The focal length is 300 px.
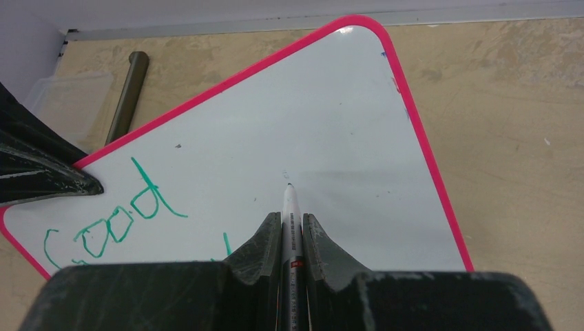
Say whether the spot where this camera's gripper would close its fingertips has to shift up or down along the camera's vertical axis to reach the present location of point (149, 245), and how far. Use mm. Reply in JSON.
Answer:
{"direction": "down", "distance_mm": 37}

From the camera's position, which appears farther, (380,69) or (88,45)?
(88,45)

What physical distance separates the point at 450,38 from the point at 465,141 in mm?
129

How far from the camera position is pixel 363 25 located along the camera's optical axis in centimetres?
17.9

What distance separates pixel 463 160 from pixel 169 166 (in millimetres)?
286

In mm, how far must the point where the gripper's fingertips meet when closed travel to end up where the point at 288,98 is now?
89

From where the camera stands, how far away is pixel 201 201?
229 mm

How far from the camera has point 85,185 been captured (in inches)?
8.82

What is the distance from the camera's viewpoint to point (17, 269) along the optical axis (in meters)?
0.492

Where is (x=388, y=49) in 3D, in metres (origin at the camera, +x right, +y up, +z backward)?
(0.056, 0.074, -0.183)

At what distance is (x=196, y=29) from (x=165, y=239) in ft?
1.296

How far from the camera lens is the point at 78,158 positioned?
22.8cm

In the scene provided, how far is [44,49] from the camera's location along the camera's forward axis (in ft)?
2.068

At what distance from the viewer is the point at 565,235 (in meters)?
0.270

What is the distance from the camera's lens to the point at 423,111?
1.114 feet

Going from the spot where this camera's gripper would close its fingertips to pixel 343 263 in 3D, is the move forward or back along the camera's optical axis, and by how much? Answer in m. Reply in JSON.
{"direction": "back", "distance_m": 0.063}

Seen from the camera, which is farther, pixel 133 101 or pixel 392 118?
pixel 133 101

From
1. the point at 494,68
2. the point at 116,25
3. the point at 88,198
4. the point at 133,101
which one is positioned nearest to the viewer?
the point at 88,198

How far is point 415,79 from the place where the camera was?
352mm

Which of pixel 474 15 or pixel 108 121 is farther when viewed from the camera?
pixel 108 121

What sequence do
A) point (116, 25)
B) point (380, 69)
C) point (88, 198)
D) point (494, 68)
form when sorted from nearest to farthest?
1. point (380, 69)
2. point (88, 198)
3. point (494, 68)
4. point (116, 25)

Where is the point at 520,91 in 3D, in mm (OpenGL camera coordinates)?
(235, 82, -311)

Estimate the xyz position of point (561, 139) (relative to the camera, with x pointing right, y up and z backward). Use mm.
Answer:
(259, 29, -289)

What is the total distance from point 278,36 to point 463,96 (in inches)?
10.50

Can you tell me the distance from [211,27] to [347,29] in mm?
385

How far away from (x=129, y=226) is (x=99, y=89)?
0.417m

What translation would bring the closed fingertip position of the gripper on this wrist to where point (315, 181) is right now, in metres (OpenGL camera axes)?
(0.015, 0.017, -0.069)
